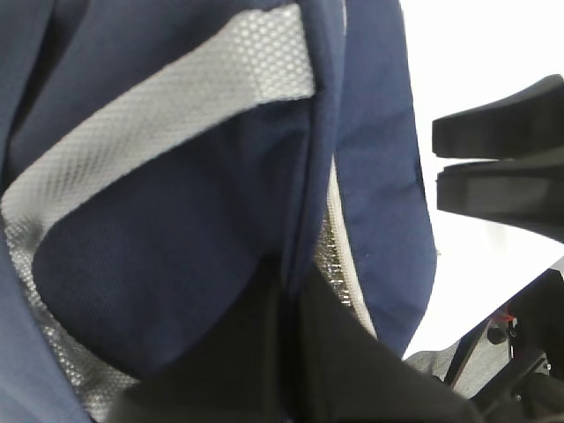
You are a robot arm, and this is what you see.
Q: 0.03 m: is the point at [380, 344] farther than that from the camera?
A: Yes
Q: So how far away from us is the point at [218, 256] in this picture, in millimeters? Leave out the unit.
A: 129
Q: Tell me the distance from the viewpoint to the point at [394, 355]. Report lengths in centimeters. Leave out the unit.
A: 7.3
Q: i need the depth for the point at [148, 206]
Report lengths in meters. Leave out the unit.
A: 0.123
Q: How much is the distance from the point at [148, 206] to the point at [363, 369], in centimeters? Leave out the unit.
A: 7.9
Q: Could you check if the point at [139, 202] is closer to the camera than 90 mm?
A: No
